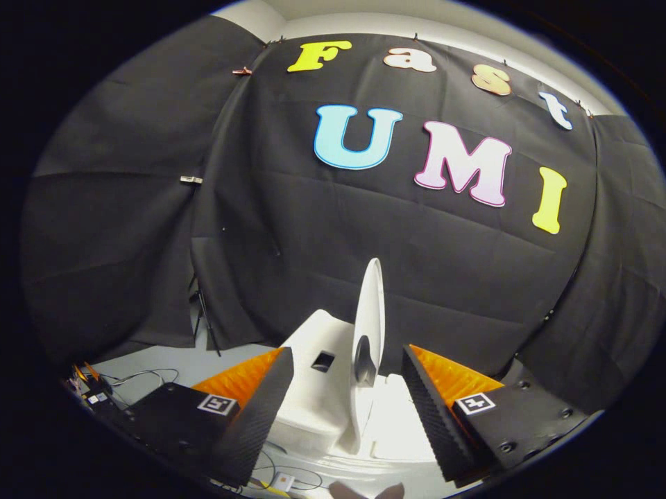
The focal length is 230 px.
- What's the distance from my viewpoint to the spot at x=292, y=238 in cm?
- about 85.6 cm
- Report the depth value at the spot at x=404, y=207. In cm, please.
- about 74.6 cm
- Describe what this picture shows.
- A wide-angle view shows a gripper's two black and orange fingers around an upright white disc-like object, with colourful letters reading "Fast UMI" on a black cloth backdrop.
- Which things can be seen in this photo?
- In view are two gripper fingers with square black-and-white markers, an upright white disc-like object, a white box-like object, some cables, clips, and colourful letters on black cloth.
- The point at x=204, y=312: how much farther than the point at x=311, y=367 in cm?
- about 54.4 cm
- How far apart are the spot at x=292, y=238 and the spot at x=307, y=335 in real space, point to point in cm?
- about 47.6 cm
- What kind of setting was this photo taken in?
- It was taken indoors, in front of a pale surface with dark cloth hung up behind it.
